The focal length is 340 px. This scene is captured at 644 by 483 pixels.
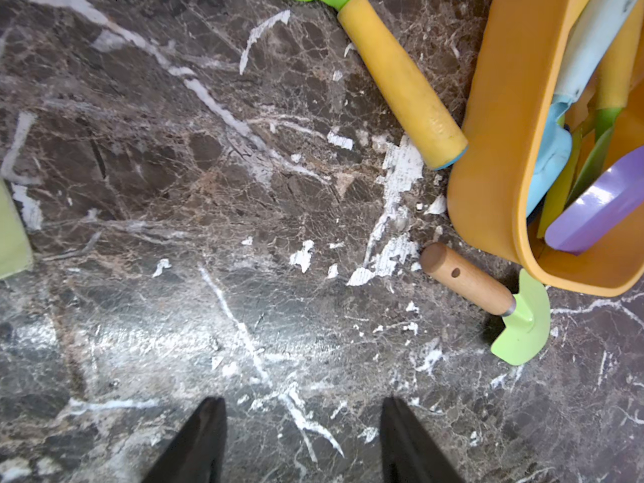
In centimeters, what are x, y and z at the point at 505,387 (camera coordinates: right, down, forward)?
(16.8, 12.5, 32.8)

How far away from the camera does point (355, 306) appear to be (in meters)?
0.232

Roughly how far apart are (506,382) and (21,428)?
359mm

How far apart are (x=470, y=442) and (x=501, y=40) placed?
0.306m

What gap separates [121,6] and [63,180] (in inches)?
3.08

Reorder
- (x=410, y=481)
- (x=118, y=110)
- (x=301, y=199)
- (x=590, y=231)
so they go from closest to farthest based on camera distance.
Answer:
(x=410, y=481) < (x=118, y=110) < (x=301, y=199) < (x=590, y=231)

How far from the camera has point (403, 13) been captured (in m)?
0.207

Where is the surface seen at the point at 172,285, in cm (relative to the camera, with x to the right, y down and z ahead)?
(-8.0, 2.2, 17.5)

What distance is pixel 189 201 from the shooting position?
0.171 metres

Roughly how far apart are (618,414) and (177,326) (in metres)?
0.535

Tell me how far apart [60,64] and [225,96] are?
71 mm

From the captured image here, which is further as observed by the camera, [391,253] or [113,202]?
[391,253]

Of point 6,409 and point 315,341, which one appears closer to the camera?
point 6,409

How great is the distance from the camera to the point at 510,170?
0.188 metres

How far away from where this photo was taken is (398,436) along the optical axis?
82mm

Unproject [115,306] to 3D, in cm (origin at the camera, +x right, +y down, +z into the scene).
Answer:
(-10.4, 3.1, 16.4)

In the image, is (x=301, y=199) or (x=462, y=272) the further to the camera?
(x=462, y=272)

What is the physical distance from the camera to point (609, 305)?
1.268 feet

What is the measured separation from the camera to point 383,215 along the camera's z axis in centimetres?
22.8

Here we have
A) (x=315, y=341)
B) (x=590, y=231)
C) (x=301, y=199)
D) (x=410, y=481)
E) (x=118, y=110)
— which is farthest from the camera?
(x=590, y=231)

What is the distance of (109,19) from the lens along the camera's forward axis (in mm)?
141

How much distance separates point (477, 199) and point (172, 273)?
18.4cm

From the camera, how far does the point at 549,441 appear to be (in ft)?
1.249
